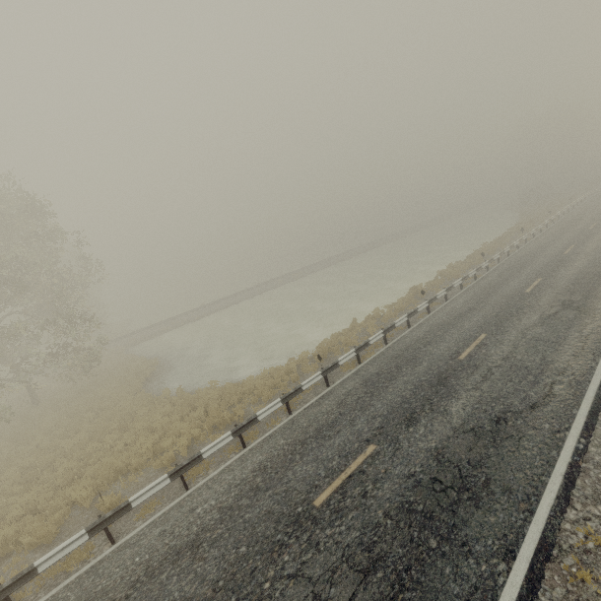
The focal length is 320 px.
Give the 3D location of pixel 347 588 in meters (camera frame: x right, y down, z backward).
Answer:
(0.80, 4.93, -5.32)

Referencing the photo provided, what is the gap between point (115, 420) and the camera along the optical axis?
50.7 feet

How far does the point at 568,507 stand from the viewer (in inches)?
226

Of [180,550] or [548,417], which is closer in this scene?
[180,550]

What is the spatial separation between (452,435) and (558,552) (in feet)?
9.58

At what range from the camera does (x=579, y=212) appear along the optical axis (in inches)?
1271

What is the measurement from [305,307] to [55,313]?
19.0m

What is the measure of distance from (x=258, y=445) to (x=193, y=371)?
12030 mm

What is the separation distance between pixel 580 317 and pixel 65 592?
57.6 feet

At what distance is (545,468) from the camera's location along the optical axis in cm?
649

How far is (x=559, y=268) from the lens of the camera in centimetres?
1767

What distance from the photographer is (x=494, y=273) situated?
20637 millimetres

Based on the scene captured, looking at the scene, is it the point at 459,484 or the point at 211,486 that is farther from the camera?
the point at 211,486

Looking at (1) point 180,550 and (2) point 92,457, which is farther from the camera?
(2) point 92,457

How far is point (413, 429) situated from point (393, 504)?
2.44 meters

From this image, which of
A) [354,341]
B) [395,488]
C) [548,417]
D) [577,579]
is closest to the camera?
[577,579]

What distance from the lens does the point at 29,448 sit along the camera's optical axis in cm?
1501

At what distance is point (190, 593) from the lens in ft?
19.6

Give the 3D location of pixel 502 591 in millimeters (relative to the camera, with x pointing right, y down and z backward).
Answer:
(3098, 4463, -4761)

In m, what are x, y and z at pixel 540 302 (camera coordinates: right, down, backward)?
(10.69, 0.13, -14.05)

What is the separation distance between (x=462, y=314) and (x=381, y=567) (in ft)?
40.9

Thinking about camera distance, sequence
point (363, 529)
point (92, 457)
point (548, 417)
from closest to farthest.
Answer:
point (363, 529), point (548, 417), point (92, 457)
